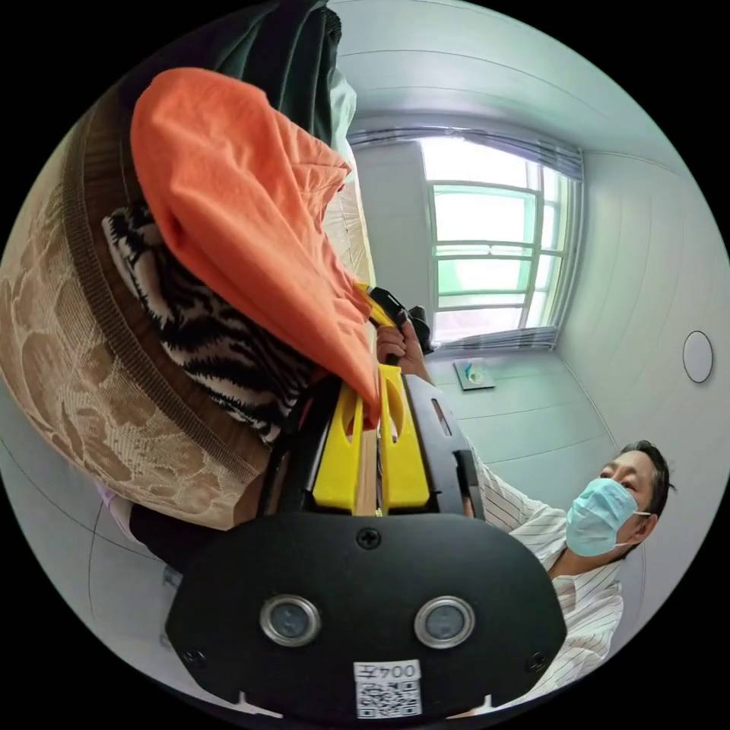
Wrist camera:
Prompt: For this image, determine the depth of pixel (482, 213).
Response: 71.6 inches from the camera.

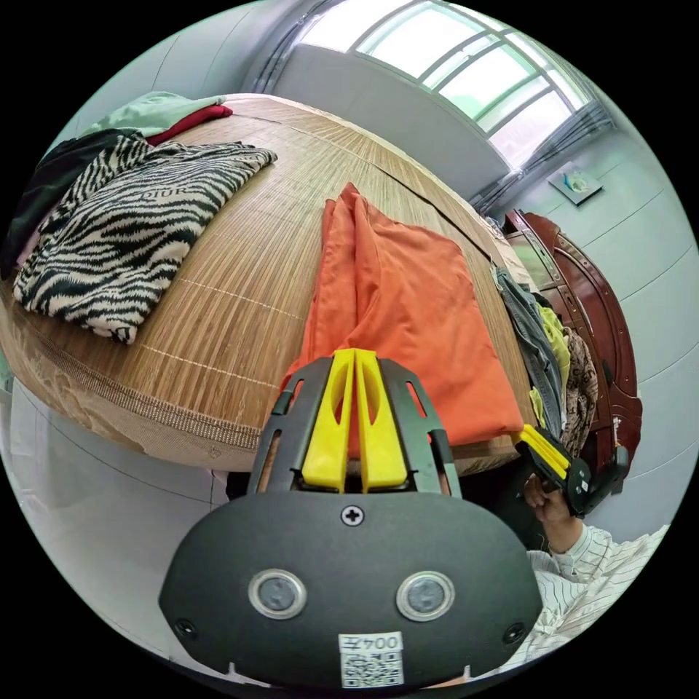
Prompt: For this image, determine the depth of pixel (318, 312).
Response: 7.4 inches from the camera.

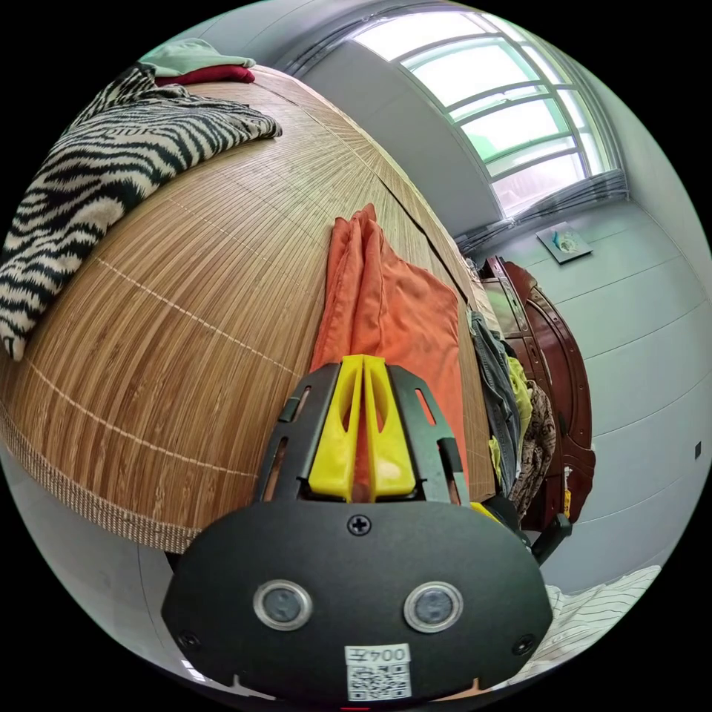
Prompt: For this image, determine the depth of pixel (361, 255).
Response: 7.9 inches from the camera.

